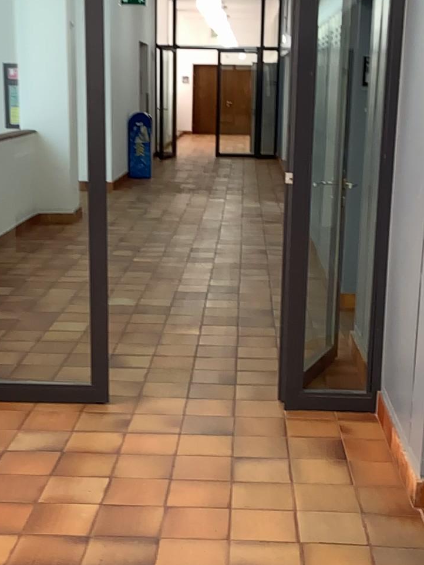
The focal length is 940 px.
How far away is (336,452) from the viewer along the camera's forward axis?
13.5 feet

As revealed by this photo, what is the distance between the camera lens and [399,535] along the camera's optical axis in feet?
11.0

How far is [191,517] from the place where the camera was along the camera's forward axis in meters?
3.47

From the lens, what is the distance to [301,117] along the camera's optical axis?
4.50 m

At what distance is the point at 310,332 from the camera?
483 centimetres

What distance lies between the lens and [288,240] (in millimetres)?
4595

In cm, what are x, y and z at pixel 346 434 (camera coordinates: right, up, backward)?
(62, -70, -432)

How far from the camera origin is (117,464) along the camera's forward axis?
3.93m

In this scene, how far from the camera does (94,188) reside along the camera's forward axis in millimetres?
4340

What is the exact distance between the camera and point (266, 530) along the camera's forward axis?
3.38 meters
